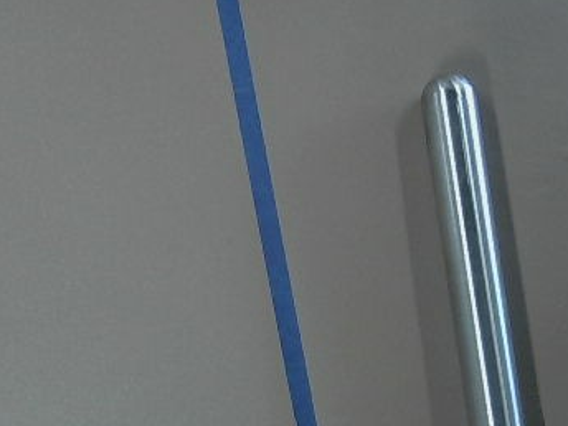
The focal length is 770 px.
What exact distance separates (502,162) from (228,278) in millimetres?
139

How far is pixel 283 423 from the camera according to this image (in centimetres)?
36.4

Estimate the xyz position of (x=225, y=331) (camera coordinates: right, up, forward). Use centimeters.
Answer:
(-2.8, -5.6, 36.1)

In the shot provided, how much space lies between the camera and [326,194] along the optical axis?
1.175 ft

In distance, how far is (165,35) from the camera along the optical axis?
0.35 metres

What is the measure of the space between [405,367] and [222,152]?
133mm

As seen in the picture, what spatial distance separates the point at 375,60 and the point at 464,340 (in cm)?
13.4

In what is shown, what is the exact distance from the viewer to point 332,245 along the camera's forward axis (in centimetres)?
36.0

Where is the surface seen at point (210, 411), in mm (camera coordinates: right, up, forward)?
(-35, -94, 363)

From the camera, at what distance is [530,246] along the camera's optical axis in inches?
14.26

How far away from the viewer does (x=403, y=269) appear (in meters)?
0.36

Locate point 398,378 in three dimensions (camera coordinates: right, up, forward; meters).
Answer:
(0.054, -0.079, 0.364)

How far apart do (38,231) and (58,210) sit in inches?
0.54

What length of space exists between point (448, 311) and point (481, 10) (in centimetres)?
14.0

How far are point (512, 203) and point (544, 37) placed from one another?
0.256 feet

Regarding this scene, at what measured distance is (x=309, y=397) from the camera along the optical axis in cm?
36.4

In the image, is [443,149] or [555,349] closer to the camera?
[443,149]

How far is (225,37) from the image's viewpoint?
35.3cm

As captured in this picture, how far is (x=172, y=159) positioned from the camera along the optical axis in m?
0.35
